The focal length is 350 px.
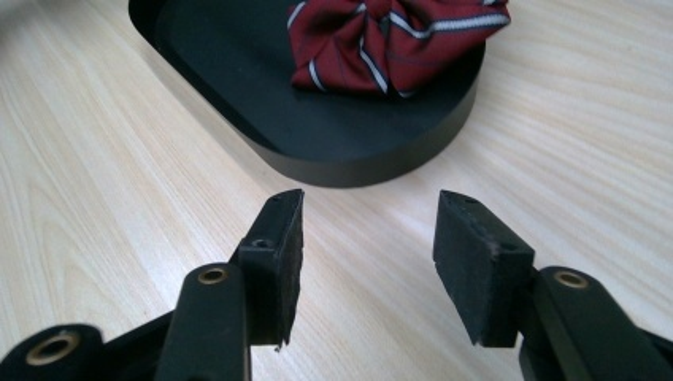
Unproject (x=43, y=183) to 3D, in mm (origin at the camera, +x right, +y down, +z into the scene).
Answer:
(-208, -5, 243)

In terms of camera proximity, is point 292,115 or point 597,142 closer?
point 597,142

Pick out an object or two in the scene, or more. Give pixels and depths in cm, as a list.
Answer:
- striped cloth (389, 40): 19.0 cm

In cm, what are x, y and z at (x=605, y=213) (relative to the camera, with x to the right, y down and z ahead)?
(12.3, 1.1, 15.6)

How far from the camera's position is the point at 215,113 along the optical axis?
0.24 m

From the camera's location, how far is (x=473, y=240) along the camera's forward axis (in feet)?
0.25

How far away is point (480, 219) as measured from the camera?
0.08m

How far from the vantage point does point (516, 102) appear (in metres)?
0.19

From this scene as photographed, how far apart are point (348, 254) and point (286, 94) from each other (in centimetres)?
11.7

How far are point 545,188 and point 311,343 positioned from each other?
134 mm

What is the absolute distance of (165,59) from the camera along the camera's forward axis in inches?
10.52

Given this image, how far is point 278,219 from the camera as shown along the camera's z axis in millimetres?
83

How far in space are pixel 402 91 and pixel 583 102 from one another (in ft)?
0.32

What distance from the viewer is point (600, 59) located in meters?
0.19

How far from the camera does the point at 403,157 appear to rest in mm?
170

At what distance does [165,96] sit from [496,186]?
23.4cm

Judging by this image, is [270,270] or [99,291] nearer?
[270,270]
